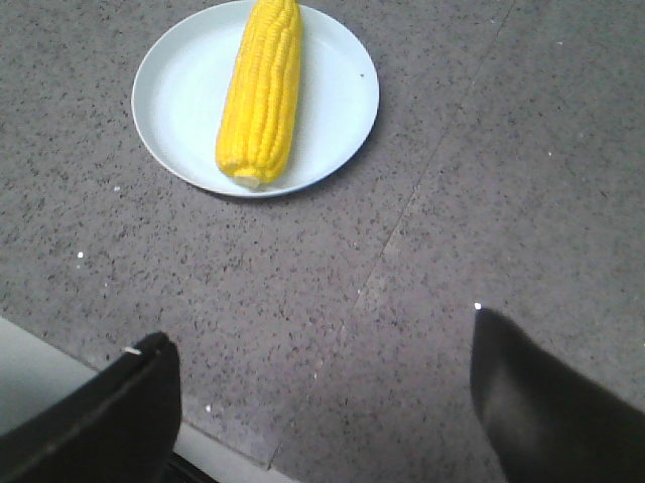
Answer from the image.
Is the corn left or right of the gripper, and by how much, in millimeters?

left by 46

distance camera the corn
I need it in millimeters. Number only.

345

